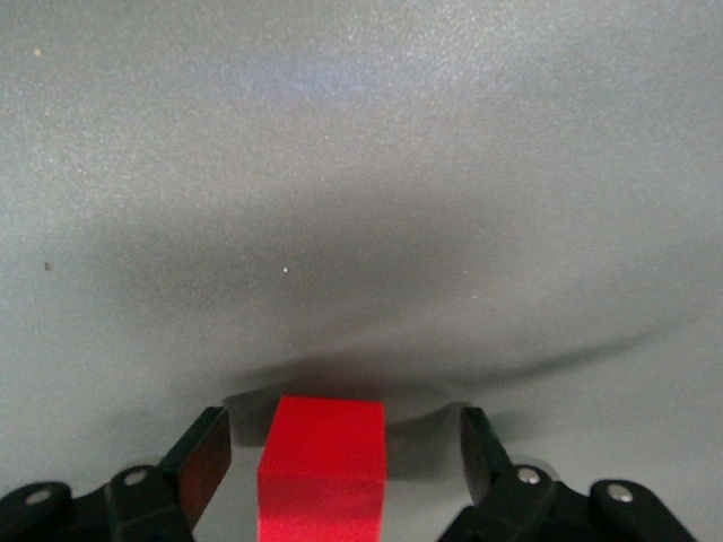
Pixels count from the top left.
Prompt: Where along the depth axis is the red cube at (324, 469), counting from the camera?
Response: Looks like 11.7 cm.

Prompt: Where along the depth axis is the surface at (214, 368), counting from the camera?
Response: Looks like 14.2 cm.

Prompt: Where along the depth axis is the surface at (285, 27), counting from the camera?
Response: Looks like 11.3 cm.

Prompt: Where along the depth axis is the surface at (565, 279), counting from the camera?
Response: Looks like 13.3 cm.

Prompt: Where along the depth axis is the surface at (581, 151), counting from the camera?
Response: Looks like 12.2 cm.

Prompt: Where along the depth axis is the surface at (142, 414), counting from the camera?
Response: Looks like 14.7 cm.

